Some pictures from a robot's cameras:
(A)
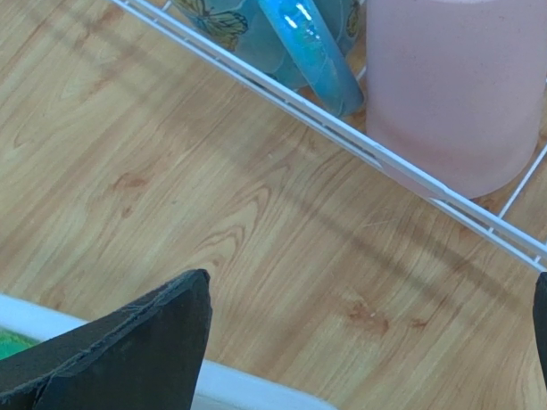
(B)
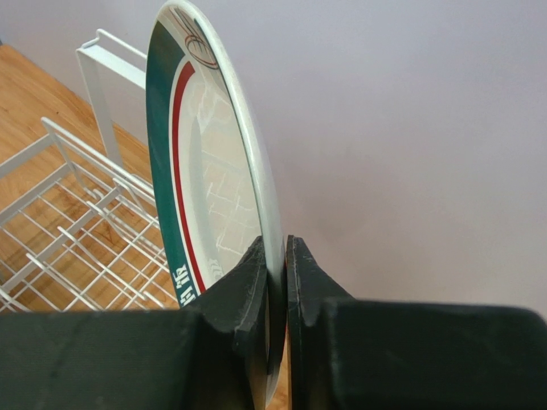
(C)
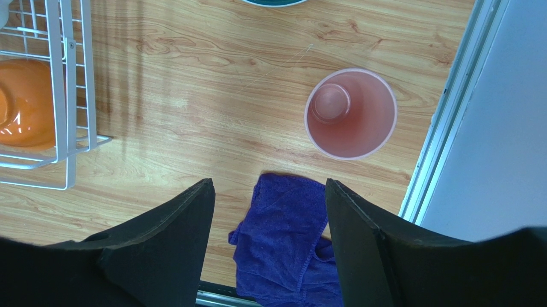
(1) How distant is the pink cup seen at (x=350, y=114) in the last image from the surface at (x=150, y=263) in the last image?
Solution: 34.4 cm
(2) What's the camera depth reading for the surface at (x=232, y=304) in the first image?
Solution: 36.0 cm
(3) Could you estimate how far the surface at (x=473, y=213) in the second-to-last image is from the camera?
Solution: 26.3 cm
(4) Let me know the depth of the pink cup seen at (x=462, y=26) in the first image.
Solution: 17.4 cm
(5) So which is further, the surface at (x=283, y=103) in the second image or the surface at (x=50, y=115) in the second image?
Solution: the surface at (x=50, y=115) in the second image
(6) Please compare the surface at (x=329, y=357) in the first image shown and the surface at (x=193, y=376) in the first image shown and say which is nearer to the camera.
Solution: the surface at (x=193, y=376) in the first image shown
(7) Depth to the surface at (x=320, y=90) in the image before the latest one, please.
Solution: 28.1 cm
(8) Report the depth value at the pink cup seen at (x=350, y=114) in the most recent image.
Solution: 37.4 cm
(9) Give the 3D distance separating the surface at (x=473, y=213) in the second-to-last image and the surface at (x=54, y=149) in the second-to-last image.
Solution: 55.5 cm
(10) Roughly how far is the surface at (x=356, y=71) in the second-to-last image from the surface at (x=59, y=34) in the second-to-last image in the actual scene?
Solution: 46.2 cm
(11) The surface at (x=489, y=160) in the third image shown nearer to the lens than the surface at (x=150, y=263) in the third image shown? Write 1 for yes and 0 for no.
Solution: 0
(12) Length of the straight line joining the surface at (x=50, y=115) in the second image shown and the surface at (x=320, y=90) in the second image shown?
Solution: 49.5 cm
